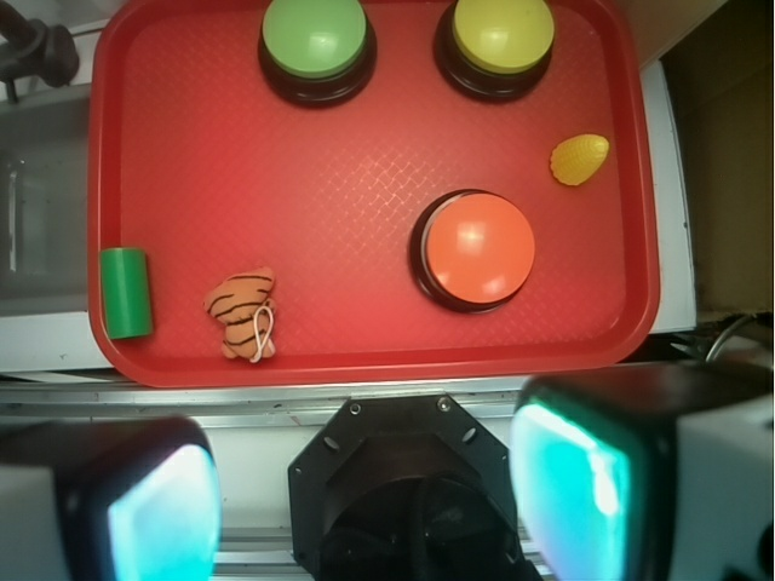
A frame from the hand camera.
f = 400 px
Question: Which side of the green cylinder at (x=127, y=292), right or left from the camera's view, can a gripper come in from sideways with no risk of bumping the orange button at (x=481, y=248)?
Answer: Left.

Question: Suppose the green cylinder at (x=127, y=292) is moved to where the orange button at (x=481, y=248) now sits. Which way does it go in the image, left or right?
Answer: Right.

